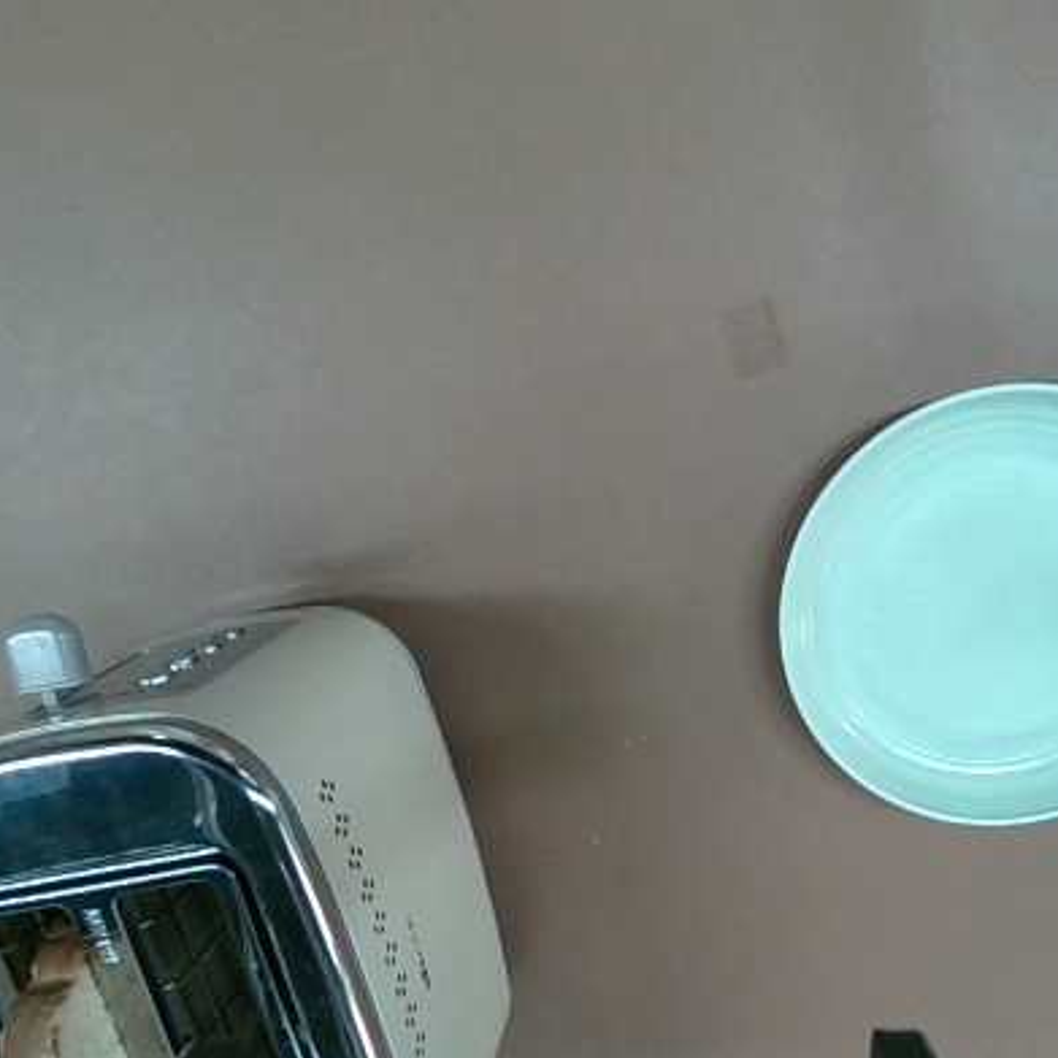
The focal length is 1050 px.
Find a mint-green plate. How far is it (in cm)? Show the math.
Pixel: (1013, 593)
Edge pixels: (1010, 385), (1010, 823)
Size in the image = 823 − 385 = 438 px
Actual size ≈ 20.0 cm
Depth = focal length × actual size / size in the image = 1050 × 20.0 / 438 = 47.9 cm
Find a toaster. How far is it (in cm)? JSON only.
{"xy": [231, 813], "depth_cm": 32.8}
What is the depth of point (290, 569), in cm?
49.3
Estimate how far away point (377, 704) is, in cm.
43.1
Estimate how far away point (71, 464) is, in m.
0.483
